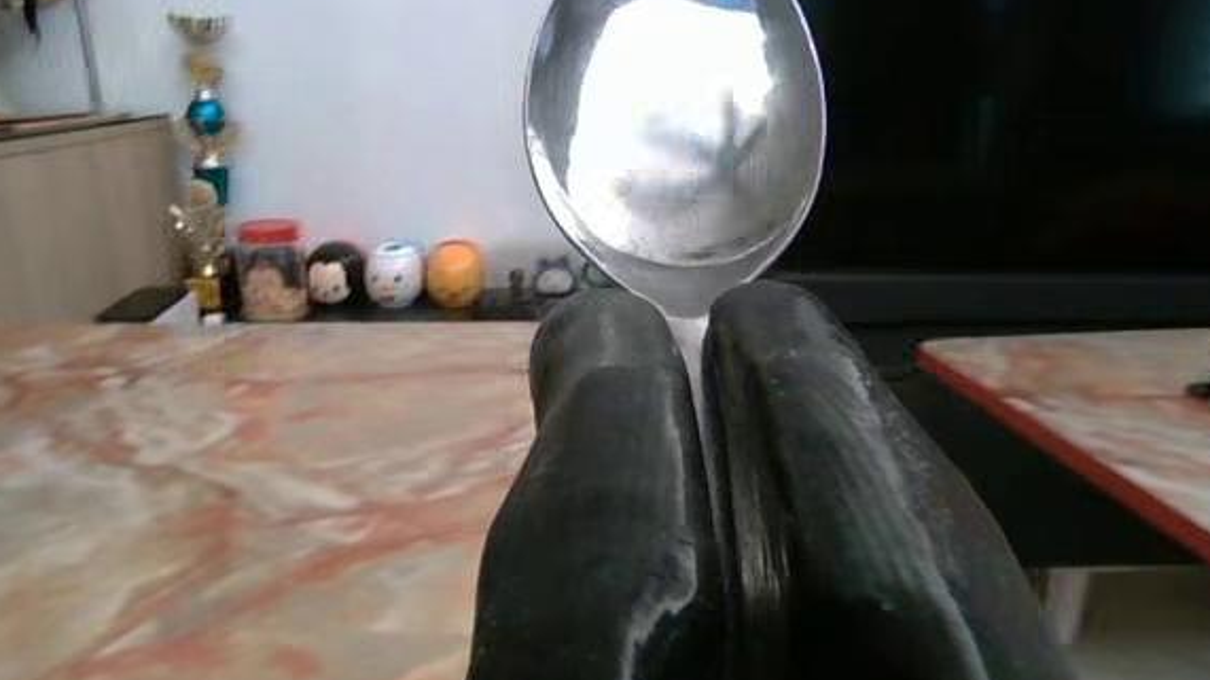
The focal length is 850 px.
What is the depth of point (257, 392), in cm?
70.4
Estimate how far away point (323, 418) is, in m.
0.647
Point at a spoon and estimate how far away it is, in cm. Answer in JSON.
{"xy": [674, 98], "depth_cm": 11.3}
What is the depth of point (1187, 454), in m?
0.591
